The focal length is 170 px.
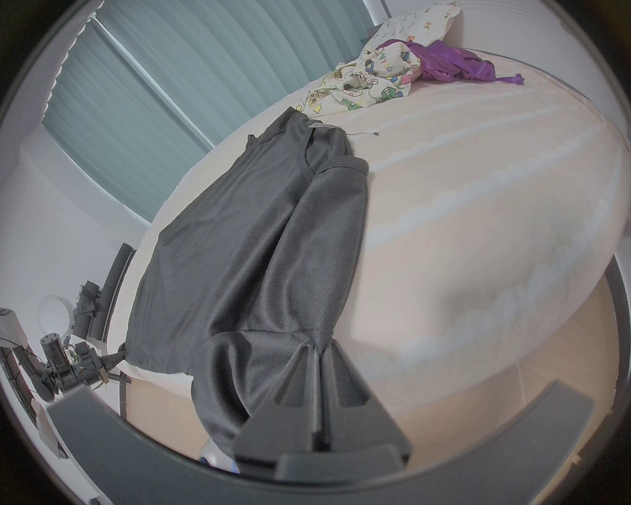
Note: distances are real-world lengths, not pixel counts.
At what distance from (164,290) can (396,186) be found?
0.365m

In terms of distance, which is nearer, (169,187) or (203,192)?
(203,192)

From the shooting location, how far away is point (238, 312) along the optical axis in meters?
0.129

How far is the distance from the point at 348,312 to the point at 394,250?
0.048 metres

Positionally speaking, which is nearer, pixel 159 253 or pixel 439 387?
pixel 439 387

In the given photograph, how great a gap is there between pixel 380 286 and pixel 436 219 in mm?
60

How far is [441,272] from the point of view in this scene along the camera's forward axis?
83mm

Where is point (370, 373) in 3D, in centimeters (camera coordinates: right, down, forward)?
(2.9, 6.4, 7.6)

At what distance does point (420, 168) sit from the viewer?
0.409ft

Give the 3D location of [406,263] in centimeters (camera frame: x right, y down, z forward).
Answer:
(5.5, 0.6, 9.6)

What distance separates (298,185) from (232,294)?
0.390ft

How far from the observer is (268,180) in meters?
0.226

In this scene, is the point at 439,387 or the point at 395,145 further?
the point at 395,145

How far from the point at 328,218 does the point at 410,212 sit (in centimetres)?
5.9

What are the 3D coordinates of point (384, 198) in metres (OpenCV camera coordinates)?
(0.055, -0.043, 0.127)

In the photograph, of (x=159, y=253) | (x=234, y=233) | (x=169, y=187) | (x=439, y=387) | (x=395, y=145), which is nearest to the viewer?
(x=439, y=387)

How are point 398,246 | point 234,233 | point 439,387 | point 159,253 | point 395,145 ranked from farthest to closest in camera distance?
1. point 159,253
2. point 234,233
3. point 395,145
4. point 398,246
5. point 439,387

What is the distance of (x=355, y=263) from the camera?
0.353ft

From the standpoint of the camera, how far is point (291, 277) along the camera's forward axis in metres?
0.116

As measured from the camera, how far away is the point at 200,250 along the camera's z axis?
0.222 metres

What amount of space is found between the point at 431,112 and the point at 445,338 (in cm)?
26.2

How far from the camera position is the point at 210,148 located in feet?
4.402

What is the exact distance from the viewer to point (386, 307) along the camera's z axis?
0.293ft
